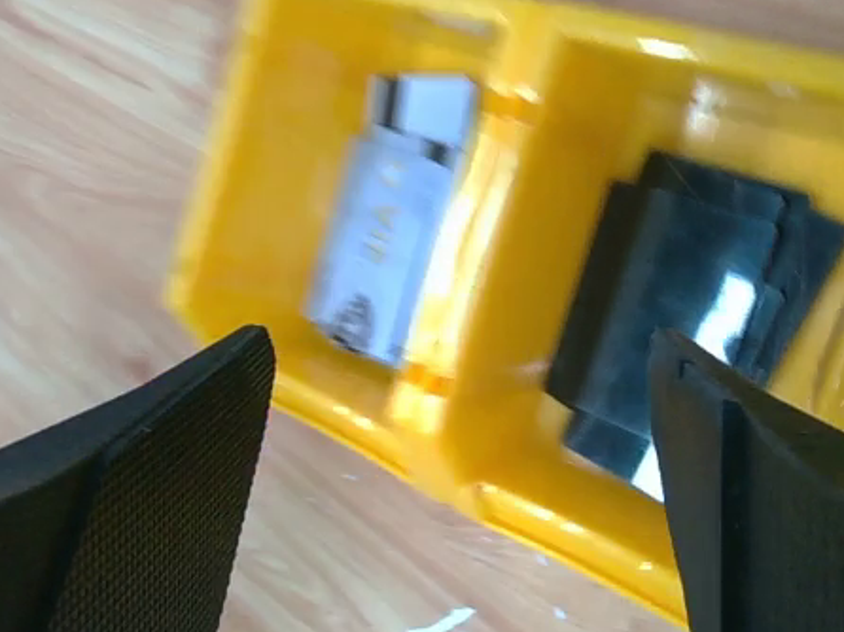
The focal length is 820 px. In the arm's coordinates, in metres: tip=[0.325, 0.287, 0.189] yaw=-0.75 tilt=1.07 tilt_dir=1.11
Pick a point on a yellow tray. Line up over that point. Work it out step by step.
Yellow tray: pixel (614, 86)
Where the gripper would land: (687, 351)
Offset right in the image ≈ -0.011 m
Offset up in the image ≈ 0.088 m
Image right, in the arm's axes = (cos(yaw), sin(yaw)) = (cos(-0.75), sin(-0.75)) = (0.732, -0.682)
Image up, in the arm's axes = (-sin(yaw), cos(yaw)) = (0.682, 0.732)
Move = offset right × image right + offset up × image up = -0.011 × (0.732, -0.682) + 0.088 × (0.682, 0.732) = (0.052, 0.072) m
Goal = tip + move = (0.325, 0.287) + (0.052, 0.072) = (0.377, 0.359) m
Distance to move = √(0.052² + 0.072²) = 0.089 m
Already lined up (within 0.02 m)? 0.089 ≥ 0.02, so no
